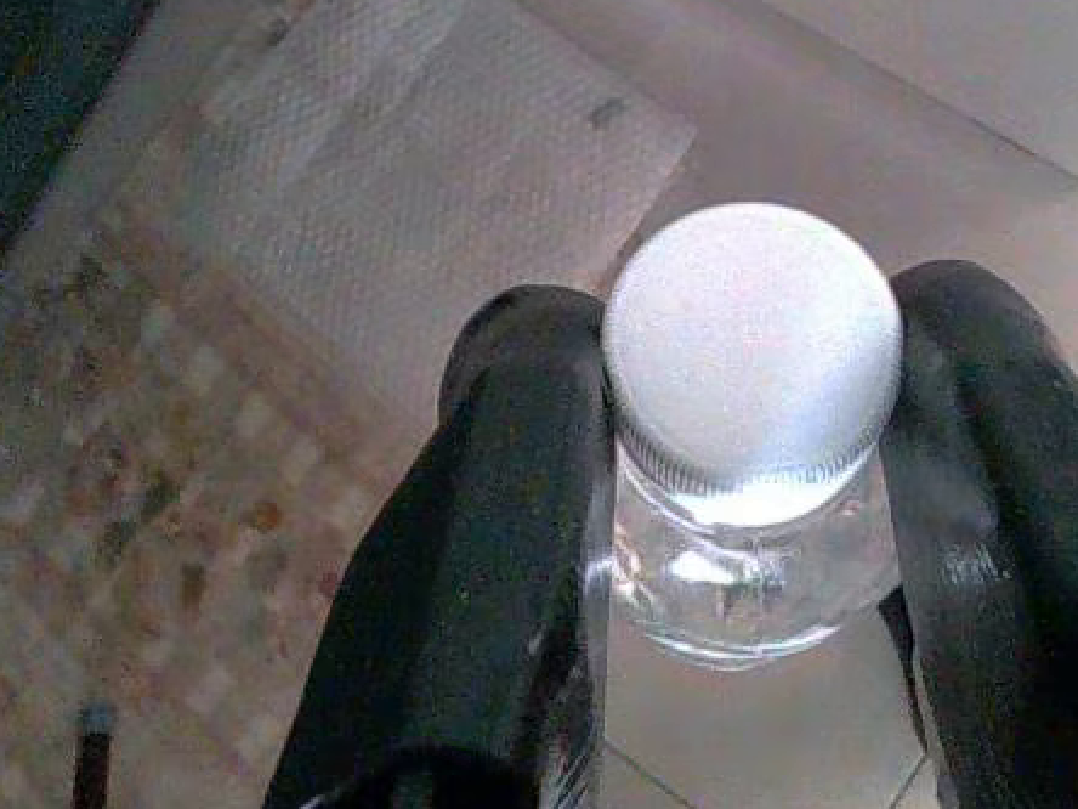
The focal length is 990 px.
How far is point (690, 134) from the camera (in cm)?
70.1
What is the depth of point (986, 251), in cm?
65.6
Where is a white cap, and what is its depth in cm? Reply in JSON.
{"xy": [753, 324], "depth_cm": 8.6}
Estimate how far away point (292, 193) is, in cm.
75.5
